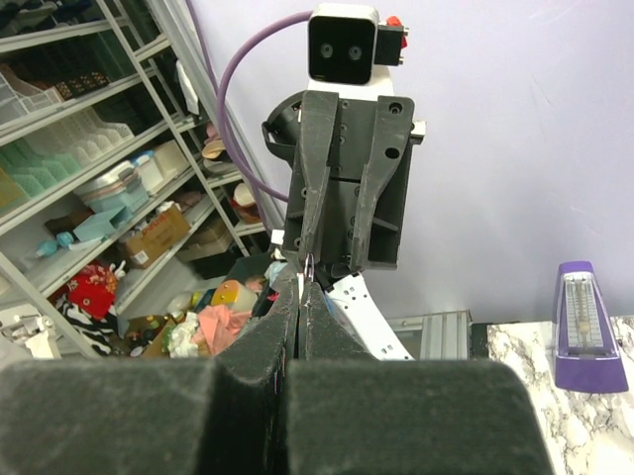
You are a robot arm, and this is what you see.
I'm trying to tell which is farther from the camera, point x=589, y=425 or point x=88, y=63. I'd go with point x=88, y=63.
Please report the distance between the lens and point x=237, y=109. Measure in m. It's about 0.68 m away.
Does point x=106, y=88 appear closer to the camera than point x=513, y=41 in this picture? Write 1 for yes and 0 for no. 0
